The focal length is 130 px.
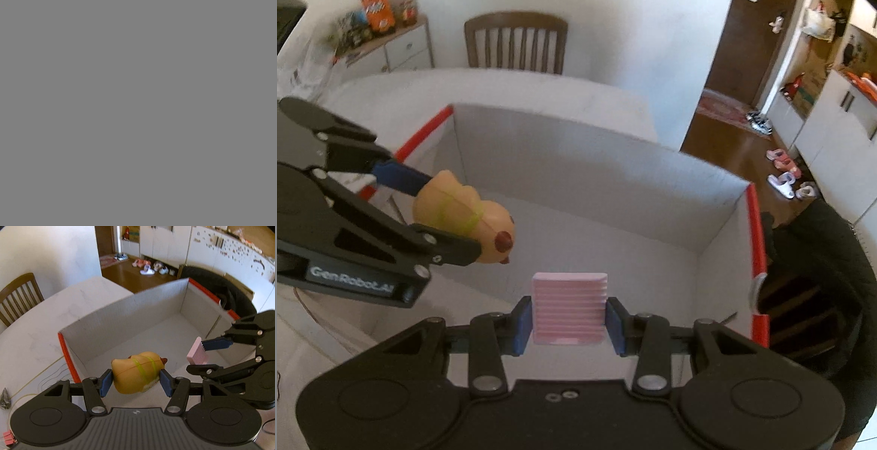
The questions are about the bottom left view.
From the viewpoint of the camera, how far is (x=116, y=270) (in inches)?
79.59

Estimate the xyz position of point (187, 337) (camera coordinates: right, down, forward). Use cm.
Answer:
(11.9, -0.7, 28.4)

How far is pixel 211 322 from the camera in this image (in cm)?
24.1

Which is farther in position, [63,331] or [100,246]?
[100,246]

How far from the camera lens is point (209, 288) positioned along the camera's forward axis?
0.447 meters

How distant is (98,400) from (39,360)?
0.280 m

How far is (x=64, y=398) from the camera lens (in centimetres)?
6.5

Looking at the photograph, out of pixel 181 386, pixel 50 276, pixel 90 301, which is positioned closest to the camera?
pixel 181 386

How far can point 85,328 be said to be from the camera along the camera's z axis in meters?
0.195

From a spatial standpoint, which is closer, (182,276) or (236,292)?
(236,292)

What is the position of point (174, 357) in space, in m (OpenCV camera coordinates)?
(0.080, 0.034, 0.256)

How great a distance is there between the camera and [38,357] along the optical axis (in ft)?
0.829

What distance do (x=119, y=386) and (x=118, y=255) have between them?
286.0cm

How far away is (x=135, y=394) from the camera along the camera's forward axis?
21.5 cm

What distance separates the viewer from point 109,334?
0.778 feet

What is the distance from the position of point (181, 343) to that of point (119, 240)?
2917 mm

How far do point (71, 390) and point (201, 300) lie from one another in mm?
274

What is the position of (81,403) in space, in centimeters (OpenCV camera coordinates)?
(-10.1, 11.6, 20.4)

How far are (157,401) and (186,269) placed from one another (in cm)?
53.2

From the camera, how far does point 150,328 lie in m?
0.298

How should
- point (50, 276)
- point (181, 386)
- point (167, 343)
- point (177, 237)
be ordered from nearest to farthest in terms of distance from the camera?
point (181, 386)
point (167, 343)
point (50, 276)
point (177, 237)

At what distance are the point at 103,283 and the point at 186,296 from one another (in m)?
0.293
